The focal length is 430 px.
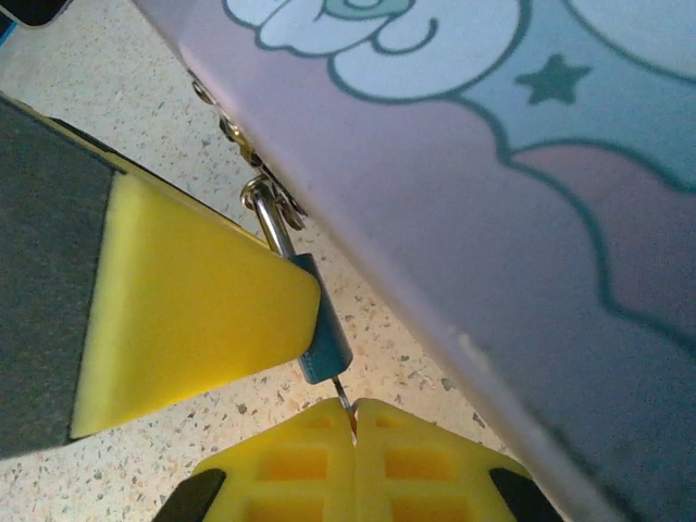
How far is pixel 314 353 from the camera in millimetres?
82

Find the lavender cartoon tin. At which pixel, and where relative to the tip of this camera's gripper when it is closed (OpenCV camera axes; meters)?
[489, 196], offset (0.015, -0.043, -0.042)

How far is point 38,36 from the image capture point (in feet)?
1.421

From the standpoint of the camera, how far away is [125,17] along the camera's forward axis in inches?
13.37

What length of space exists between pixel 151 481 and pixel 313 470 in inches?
4.28

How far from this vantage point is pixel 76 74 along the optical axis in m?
0.341

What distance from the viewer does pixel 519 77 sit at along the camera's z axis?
2.08 inches

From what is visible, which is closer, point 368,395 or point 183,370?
point 183,370

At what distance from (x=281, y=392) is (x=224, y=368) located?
7.8cm

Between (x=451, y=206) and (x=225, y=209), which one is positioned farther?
(x=225, y=209)

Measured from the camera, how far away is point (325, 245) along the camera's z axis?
0.155 m

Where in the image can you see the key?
(345, 400)

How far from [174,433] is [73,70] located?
0.339 metres

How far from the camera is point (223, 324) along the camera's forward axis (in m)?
0.065

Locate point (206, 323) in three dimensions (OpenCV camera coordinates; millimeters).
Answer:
(-21, 9, 62)

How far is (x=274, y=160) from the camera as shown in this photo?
68 mm

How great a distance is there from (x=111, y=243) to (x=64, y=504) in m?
0.169

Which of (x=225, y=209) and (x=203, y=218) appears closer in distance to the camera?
(x=203, y=218)

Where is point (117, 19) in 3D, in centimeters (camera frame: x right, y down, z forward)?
(-19.1, -20.3, 34.6)

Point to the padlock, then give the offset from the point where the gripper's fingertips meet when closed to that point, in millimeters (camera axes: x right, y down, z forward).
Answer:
[324,337], offset (-6, -21, -11)
